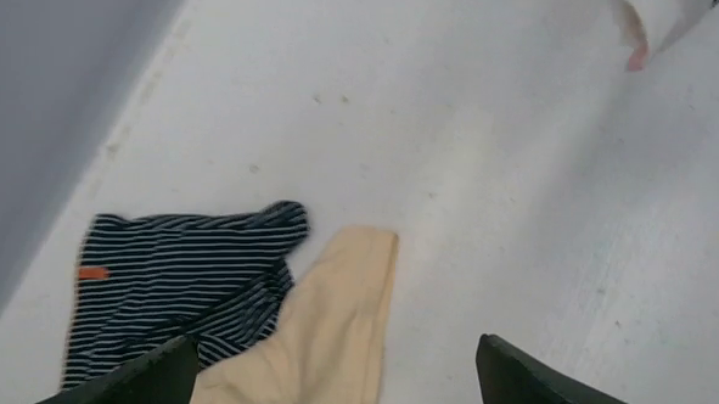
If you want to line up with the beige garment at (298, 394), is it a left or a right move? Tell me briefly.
With respect to the fingers, the beige garment at (298, 394) is located on the left.
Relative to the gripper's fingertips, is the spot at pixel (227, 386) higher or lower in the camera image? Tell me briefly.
The spot at pixel (227, 386) is lower in the camera image.
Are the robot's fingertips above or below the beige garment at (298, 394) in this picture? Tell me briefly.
In the picture, the robot's fingertips are above the beige garment at (298, 394).
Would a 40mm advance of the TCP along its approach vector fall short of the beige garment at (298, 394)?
yes
